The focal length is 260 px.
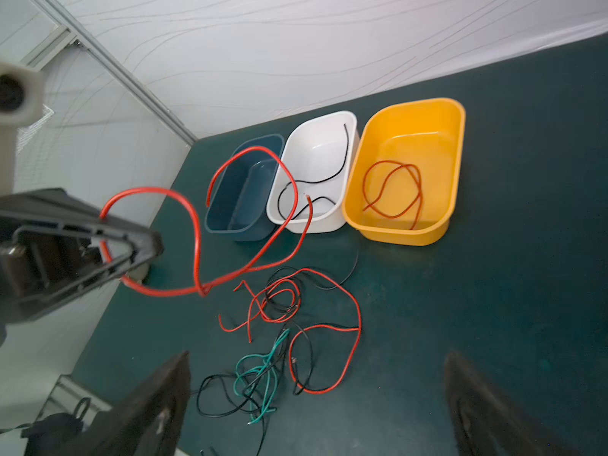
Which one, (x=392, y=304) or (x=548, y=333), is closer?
(x=548, y=333)

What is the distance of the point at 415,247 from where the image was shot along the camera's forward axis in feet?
1.280

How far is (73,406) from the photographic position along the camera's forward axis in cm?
60.0

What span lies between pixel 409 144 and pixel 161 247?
1.491 ft

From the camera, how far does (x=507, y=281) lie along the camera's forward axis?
0.315 meters

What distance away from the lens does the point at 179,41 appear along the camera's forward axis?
65.0cm

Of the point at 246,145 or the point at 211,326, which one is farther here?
the point at 246,145

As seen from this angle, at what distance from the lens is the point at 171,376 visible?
87 millimetres

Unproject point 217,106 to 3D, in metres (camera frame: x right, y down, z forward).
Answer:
(-0.268, -0.356, 0.806)

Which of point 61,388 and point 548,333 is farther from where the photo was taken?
point 61,388

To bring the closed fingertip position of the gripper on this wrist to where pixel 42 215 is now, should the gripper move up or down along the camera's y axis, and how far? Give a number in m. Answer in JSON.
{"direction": "up", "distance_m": 0.055}

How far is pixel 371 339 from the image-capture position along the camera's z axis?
1.196 ft

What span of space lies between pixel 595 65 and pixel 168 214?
3.273 feet

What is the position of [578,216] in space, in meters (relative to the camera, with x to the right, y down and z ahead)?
(0.348, -0.013, 0.307)

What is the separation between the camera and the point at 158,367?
0.539 m

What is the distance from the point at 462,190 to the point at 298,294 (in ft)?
1.024

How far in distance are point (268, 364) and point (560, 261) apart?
42.0 centimetres

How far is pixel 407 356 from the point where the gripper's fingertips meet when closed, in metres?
0.293

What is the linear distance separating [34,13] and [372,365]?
1.024 meters

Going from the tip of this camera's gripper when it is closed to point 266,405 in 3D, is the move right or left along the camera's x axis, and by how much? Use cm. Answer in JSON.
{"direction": "left", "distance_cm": 5.6}

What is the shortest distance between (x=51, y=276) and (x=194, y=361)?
397mm

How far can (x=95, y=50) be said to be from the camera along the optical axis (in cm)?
71.4

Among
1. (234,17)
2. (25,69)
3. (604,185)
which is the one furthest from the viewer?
(234,17)

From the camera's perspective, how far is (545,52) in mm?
431

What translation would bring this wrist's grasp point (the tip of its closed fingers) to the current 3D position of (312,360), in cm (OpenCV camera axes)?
(1.1, 13.8, 29.5)

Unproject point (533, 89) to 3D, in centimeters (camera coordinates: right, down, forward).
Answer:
(39.2, -22.2, 41.2)

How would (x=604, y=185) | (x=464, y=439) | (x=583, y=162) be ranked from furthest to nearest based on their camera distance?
(x=583, y=162), (x=604, y=185), (x=464, y=439)
